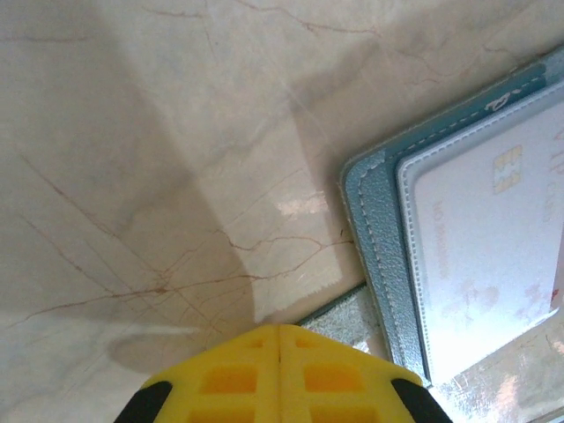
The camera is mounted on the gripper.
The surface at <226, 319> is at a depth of 89 mm.
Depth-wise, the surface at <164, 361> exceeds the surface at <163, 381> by 25 mm.
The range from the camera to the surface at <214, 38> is 60 mm.
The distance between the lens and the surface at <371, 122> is 79 mm.
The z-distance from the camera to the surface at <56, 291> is 70 mm.
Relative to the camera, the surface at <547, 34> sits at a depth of 85 mm.
